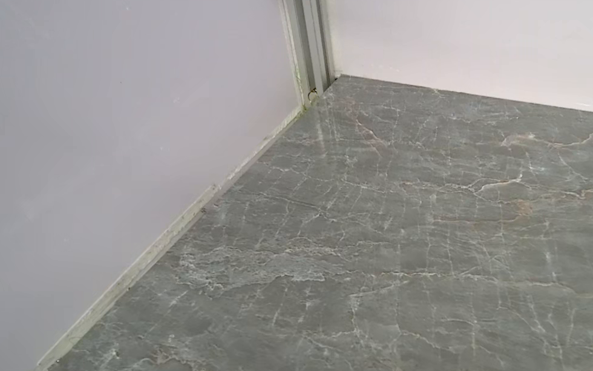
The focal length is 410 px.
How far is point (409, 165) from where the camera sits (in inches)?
12.90

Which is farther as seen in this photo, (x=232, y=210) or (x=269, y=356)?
(x=232, y=210)

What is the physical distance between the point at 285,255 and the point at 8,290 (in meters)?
0.142

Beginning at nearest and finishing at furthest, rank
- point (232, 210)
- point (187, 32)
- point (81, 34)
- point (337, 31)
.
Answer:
point (81, 34) → point (232, 210) → point (187, 32) → point (337, 31)

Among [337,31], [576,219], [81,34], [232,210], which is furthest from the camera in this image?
[337,31]

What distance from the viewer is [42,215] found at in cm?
27.7

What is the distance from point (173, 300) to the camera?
0.882 ft

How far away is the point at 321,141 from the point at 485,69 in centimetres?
18.6

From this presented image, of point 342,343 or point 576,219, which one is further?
point 576,219

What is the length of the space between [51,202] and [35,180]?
14 millimetres

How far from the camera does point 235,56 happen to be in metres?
0.395

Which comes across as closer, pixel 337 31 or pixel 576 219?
pixel 576 219

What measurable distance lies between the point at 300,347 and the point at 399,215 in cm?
11.3

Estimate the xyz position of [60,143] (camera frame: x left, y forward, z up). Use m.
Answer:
(0.127, 0.283, 0.019)

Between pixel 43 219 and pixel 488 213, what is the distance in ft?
0.889

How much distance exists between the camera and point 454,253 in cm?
24.7

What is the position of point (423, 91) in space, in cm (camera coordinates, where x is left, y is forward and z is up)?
(-13.3, 42.0, 9.2)

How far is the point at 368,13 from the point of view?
448mm

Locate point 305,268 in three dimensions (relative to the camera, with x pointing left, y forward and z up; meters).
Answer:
(-0.007, 0.265, -0.050)

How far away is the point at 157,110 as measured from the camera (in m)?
0.334

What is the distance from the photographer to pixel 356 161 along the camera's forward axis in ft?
1.130

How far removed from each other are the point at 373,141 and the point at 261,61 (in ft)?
0.438

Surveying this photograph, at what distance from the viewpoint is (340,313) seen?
23.2cm
